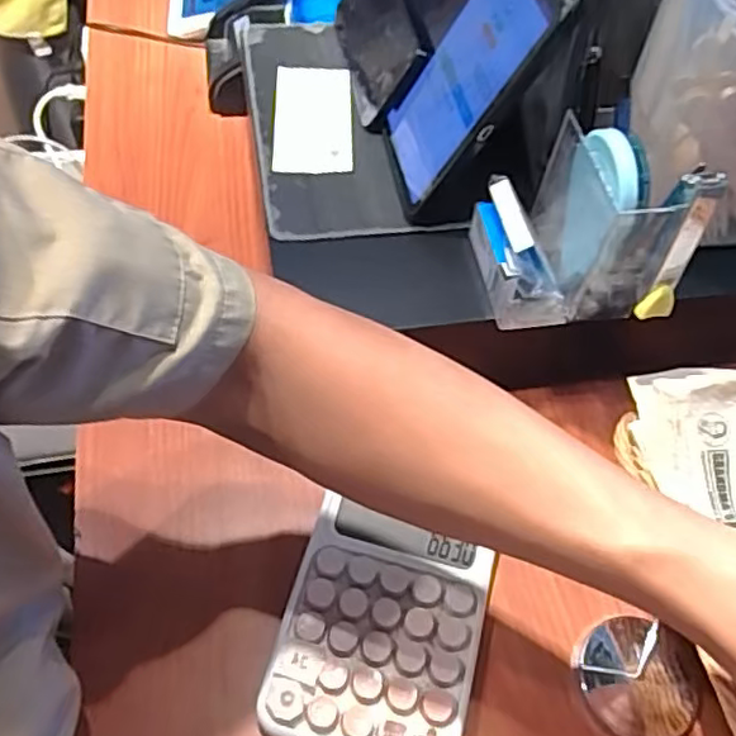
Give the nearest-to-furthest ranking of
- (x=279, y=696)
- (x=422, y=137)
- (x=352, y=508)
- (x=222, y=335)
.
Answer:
1. (x=222, y=335)
2. (x=279, y=696)
3. (x=352, y=508)
4. (x=422, y=137)

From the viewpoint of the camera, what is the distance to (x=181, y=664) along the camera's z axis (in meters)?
0.42

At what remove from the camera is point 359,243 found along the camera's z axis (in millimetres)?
492

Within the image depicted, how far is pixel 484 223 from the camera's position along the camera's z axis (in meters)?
0.46

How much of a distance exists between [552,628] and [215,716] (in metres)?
0.20

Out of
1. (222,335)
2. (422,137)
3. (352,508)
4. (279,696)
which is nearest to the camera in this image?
(222,335)

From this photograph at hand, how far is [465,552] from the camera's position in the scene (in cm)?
44.9

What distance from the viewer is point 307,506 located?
1.571 feet

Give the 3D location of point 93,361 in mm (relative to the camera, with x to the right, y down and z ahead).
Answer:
(-90, -2, 244)

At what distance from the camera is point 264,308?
0.29 metres

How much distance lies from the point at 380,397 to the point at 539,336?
0.36 m

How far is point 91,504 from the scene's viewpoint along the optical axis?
0.47 metres

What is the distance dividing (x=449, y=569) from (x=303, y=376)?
8.08 inches

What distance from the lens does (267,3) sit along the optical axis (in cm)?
70.9

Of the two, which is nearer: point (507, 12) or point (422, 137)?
point (507, 12)

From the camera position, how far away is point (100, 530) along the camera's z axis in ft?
1.52

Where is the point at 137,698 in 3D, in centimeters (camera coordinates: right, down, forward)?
(-12.6, 18.3, 41.4)

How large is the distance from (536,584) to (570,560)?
0.17 metres

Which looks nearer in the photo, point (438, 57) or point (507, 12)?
point (507, 12)

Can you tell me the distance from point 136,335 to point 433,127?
1.142ft

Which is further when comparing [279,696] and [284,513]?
[284,513]

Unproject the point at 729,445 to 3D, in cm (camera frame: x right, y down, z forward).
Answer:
(21.3, 4.5, 42.2)

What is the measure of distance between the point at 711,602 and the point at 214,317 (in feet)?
0.71
